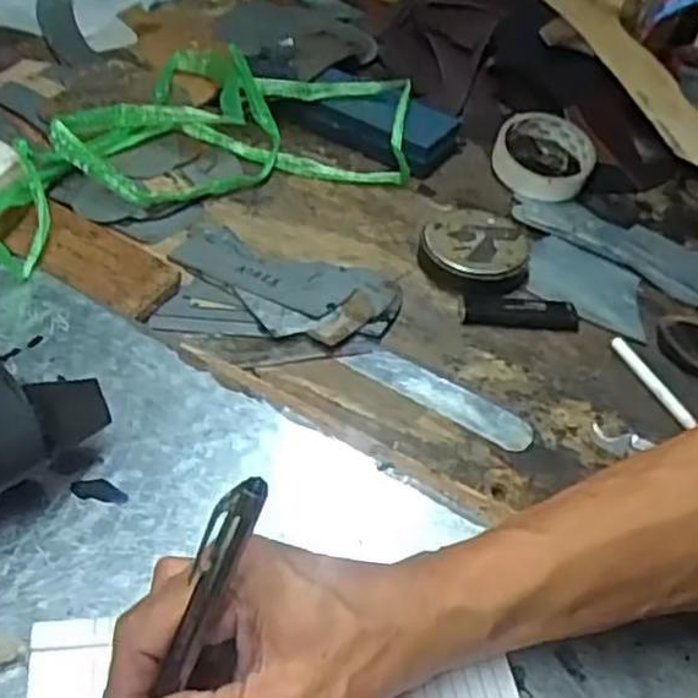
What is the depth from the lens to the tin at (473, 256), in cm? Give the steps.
Edges: (417, 253), (530, 253)
Actual size across the line of sight ≈ 8.2 cm
Size in the image = 530 - 417 = 113 px
Focal length ≈ 800 px
Distance from the camera = focal length * actual size / size in the image = 800 * 8.2 / 113 = 58.1 cm
